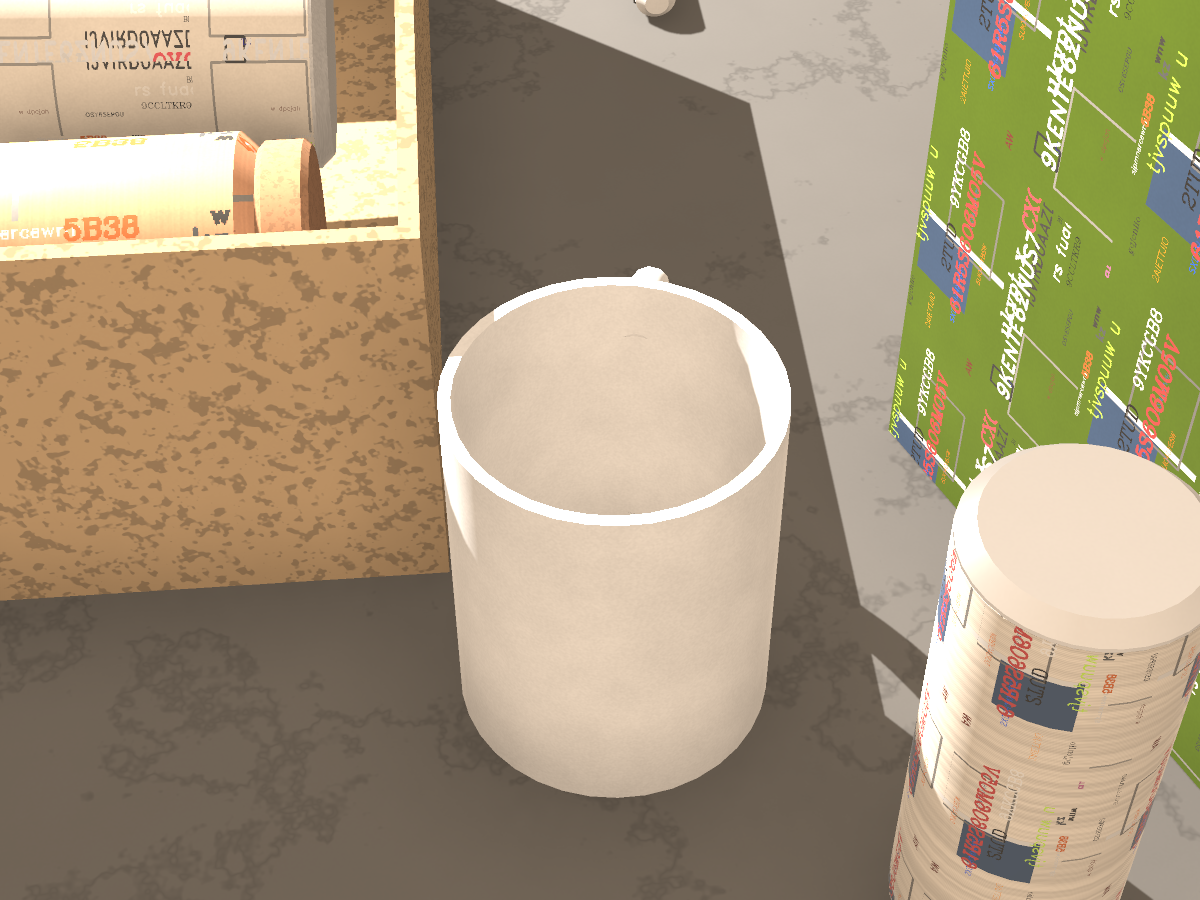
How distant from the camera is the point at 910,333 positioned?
557mm

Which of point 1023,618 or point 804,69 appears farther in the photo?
point 804,69

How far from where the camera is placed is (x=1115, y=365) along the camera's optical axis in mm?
472

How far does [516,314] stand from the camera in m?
0.477

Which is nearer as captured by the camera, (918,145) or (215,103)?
(215,103)

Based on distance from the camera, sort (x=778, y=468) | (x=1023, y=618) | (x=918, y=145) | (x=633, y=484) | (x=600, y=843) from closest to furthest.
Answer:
1. (x=1023, y=618)
2. (x=778, y=468)
3. (x=600, y=843)
4. (x=633, y=484)
5. (x=918, y=145)

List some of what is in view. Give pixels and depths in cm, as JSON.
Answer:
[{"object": "mug", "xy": [611, 600], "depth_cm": 44.6}]

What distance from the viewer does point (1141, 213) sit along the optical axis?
442mm

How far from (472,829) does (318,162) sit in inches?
8.35

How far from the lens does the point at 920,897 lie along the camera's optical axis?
1.491ft

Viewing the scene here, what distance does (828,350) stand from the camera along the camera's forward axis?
614 mm

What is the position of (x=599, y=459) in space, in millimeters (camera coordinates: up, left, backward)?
(-2, 0, -525)

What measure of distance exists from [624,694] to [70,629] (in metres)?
0.164

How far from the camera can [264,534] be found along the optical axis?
1.758 ft

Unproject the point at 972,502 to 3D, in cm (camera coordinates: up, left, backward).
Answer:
(-1.0, -7.3, -39.1)

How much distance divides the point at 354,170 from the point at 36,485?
0.648ft

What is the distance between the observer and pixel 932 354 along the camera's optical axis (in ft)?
1.804

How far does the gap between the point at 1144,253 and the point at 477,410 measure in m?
0.160
